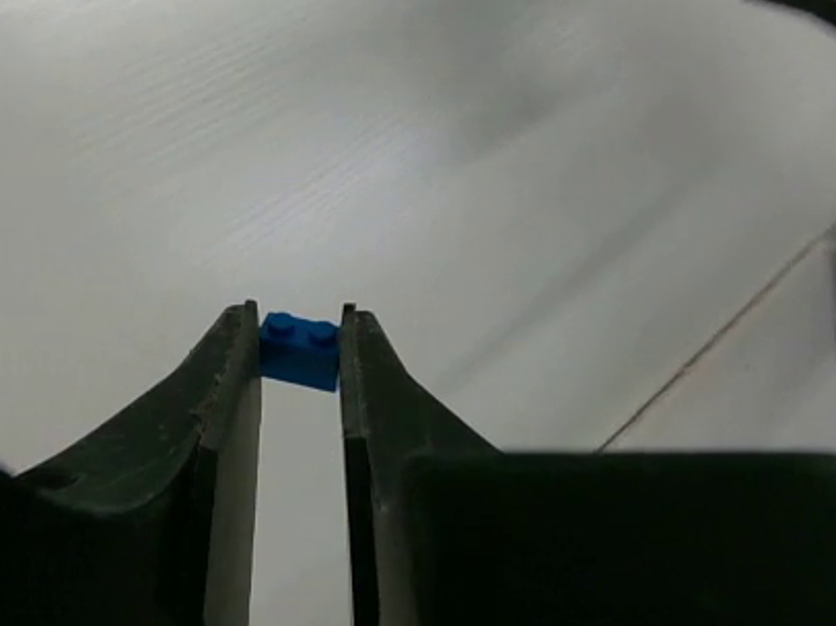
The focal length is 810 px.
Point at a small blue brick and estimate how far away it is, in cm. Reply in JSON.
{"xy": [297, 349], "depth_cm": 13.7}
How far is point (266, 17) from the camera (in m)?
0.338
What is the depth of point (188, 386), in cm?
10.3
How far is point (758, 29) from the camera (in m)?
0.531
